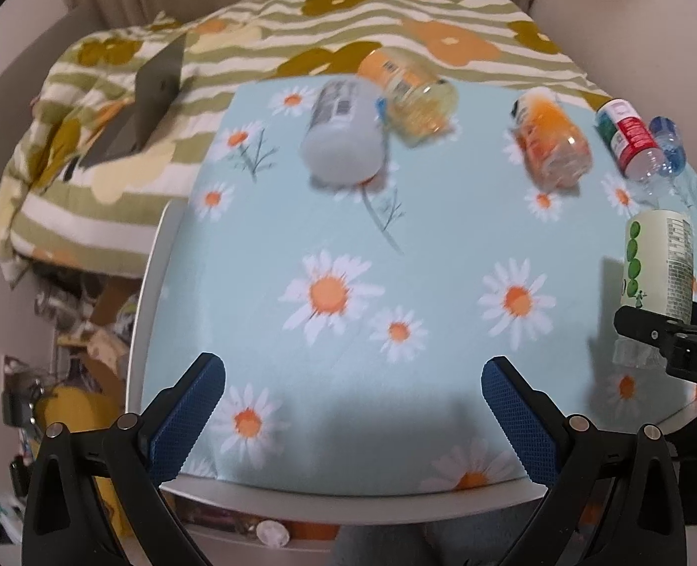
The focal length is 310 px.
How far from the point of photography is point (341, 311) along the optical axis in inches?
7.78

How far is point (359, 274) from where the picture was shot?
207 mm

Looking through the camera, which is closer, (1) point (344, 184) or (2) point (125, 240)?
(1) point (344, 184)

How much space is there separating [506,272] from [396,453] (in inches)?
5.73

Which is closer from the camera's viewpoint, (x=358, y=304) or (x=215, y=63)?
(x=358, y=304)

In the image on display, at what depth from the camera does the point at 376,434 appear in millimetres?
168

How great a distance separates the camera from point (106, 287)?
73.7 centimetres

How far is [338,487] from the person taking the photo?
0.16 meters

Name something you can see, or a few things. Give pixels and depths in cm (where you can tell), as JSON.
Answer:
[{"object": "floral striped blanket", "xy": [108, 129], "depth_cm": 57.1}, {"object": "cup", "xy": [658, 264]}]

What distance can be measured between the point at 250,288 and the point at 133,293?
778 mm

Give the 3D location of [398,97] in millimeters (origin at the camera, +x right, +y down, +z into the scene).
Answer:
(40, -151, 215)

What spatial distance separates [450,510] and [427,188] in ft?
0.73

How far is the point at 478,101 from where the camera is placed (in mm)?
271

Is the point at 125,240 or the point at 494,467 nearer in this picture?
the point at 494,467

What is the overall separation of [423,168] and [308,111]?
13.1cm

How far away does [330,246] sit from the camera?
8.46 inches

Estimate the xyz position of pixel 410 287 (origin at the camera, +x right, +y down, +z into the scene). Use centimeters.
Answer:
(4.2, 0.3, 20.2)

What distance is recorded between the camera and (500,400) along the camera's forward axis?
0.09 metres
